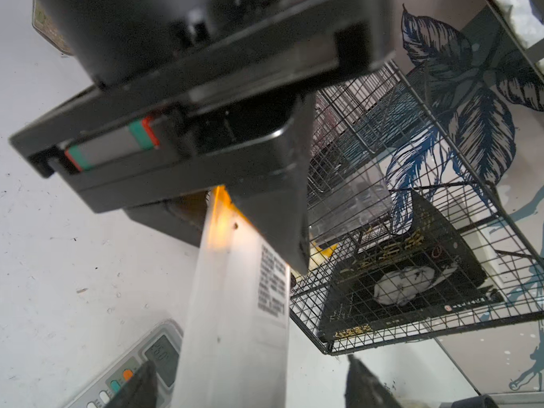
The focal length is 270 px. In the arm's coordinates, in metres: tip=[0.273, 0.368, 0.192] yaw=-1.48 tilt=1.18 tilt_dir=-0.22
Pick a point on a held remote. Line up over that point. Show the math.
Held remote: pixel (236, 315)
Spot straight below the gripper: (251, 372)
Error right in the image ≈ -0.018 m
Error up in the image ≈ 0.011 m
Image right, in the arm's axes = (cos(yaw), sin(yaw)) = (cos(-1.48), sin(-1.48)) = (0.091, -0.996)
Image up, in the arm's axes = (-sin(yaw), cos(yaw)) = (0.996, 0.091)
Move = error right * image right + error up * image up = -0.018 * (0.091, -0.996) + 0.011 * (0.996, 0.091) = (0.009, 0.019) m
New position = tip + move = (0.273, 0.368) + (0.009, 0.019) = (0.282, 0.387) m
Distance to move = sqrt(0.009^2 + 0.019^2) = 0.021 m
Lined up before moving (within 0.02 m)? 0.021 >= 0.02, so no
